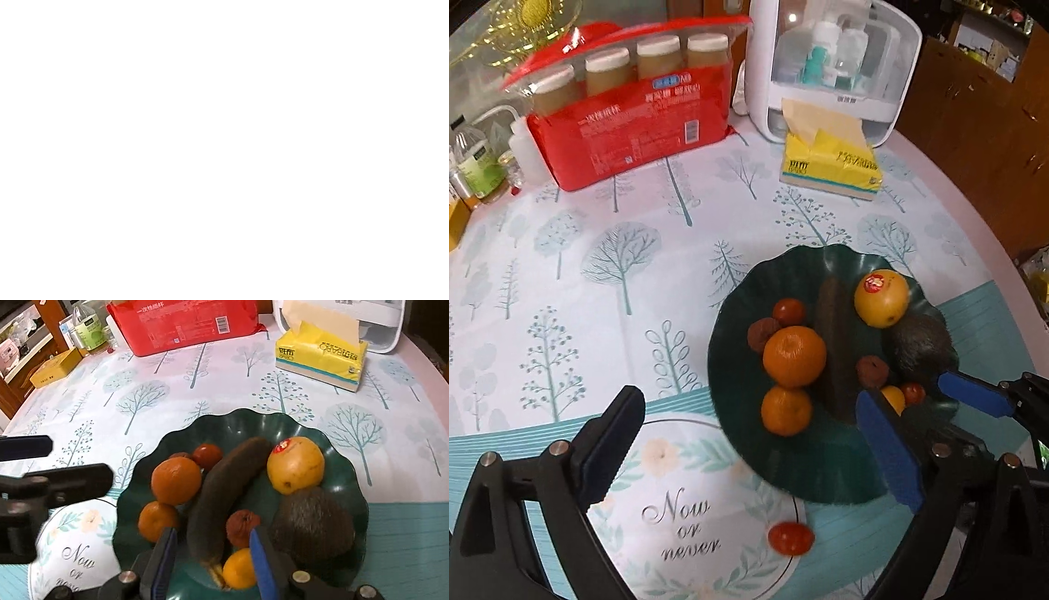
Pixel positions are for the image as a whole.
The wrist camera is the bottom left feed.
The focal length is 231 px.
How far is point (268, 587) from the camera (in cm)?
8.1
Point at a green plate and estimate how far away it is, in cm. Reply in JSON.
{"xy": [335, 469], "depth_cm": 20.1}
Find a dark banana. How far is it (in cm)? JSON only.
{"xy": [223, 500], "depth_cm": 19.3}
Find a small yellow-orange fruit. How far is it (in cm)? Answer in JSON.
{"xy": [238, 570], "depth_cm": 16.3}
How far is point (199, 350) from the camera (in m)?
0.413
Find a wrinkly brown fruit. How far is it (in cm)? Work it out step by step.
Pixel: (242, 526)
Opposite edges: (232, 545), (249, 510)
Size in the image = √((249 − 232)² + (545 − 510)²) = 39 px
Actual size ≈ 3.2 cm
Depth = focal length × actual size / size in the image = 231 × 3.2 / 39 = 19.0 cm
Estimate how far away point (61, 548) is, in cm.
23.9
